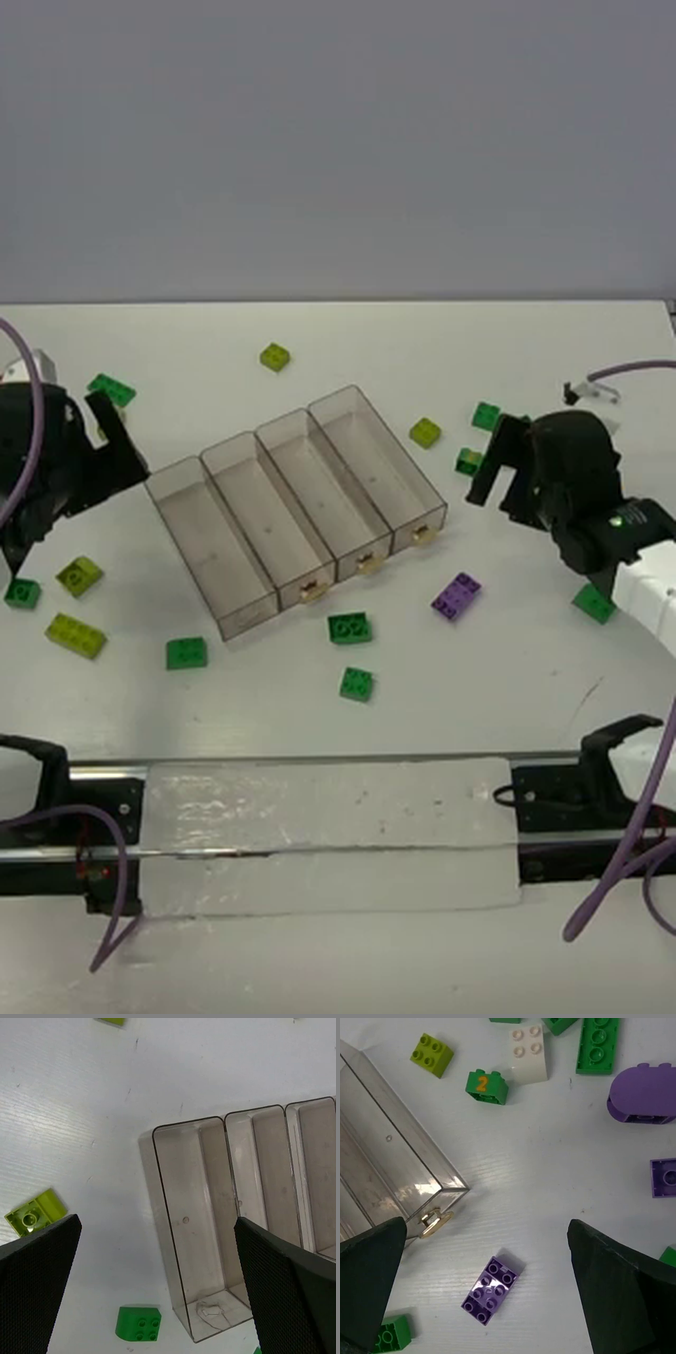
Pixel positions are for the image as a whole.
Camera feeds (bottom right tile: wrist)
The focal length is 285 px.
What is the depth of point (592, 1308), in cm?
11.1
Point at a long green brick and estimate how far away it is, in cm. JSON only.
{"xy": [597, 1045], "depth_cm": 25.5}
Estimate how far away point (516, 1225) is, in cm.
28.9
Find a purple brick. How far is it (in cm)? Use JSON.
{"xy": [491, 1290], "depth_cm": 27.8}
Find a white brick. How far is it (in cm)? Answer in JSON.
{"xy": [527, 1044], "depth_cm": 26.4}
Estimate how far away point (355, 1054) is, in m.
0.320
